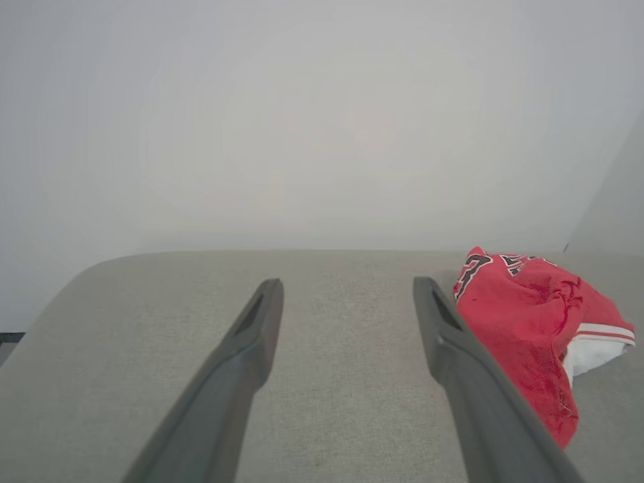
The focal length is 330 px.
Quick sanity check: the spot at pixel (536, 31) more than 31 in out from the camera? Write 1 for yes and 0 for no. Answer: 0
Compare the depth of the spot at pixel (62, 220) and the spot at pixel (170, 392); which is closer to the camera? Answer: spot at pixel (170, 392)
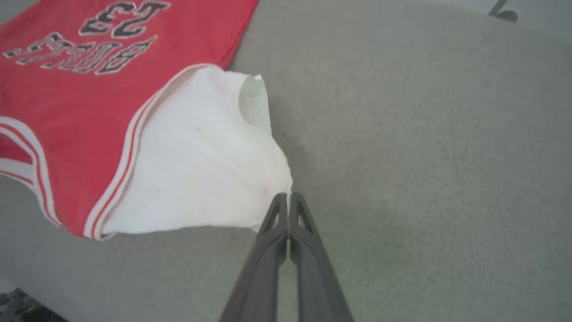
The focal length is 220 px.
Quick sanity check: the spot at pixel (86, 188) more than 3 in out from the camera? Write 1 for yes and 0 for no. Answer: 1
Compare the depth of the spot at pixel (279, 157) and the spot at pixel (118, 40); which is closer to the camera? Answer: spot at pixel (279, 157)
